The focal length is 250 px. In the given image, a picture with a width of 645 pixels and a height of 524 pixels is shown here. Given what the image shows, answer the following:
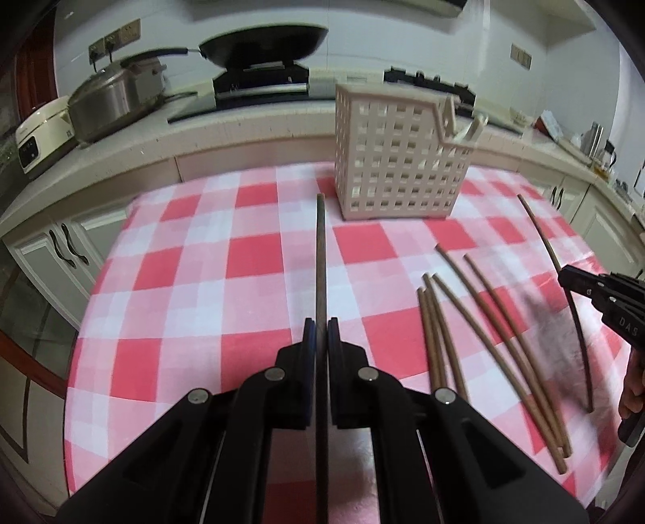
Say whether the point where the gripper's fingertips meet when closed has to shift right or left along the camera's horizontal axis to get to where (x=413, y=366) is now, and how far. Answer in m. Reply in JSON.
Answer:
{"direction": "right", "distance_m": 0.069}

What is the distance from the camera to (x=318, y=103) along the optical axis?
33.2 cm

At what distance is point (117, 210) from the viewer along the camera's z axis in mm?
358

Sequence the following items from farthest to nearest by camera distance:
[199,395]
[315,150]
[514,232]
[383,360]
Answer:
[315,150], [514,232], [383,360], [199,395]

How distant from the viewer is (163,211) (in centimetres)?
30.0

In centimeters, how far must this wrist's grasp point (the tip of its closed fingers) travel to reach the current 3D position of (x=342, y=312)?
7.1

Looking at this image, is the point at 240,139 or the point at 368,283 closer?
the point at 368,283

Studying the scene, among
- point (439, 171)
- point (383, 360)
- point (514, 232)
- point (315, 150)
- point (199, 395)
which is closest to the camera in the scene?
point (199, 395)

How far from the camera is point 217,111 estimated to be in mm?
330

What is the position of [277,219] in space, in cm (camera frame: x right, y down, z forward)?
(-5.0, -5.4, 28.1)

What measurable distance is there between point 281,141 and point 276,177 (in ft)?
0.18

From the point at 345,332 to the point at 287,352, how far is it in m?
0.10

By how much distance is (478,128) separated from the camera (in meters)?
0.19

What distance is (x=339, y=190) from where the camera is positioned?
28.4cm

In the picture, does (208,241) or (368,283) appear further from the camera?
(208,241)

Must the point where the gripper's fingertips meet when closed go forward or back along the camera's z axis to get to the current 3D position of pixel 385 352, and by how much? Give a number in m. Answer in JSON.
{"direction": "forward", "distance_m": 0.044}

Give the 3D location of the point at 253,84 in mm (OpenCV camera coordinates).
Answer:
(-148, -395, 423)

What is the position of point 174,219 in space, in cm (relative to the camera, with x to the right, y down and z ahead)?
(-19.5, -6.1, 28.6)

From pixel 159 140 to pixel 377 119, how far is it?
0.30 m

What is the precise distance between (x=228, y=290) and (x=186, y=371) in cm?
8.3

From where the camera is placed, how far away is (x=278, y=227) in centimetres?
27.1

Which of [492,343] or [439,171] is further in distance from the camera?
[439,171]

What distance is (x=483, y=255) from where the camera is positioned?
0.25 meters

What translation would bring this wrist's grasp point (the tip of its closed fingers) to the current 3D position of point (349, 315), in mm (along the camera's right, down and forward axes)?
(23, 5, 67)

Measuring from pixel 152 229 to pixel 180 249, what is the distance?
0.247 ft

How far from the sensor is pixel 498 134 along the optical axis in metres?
0.35

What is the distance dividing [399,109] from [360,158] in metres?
0.06
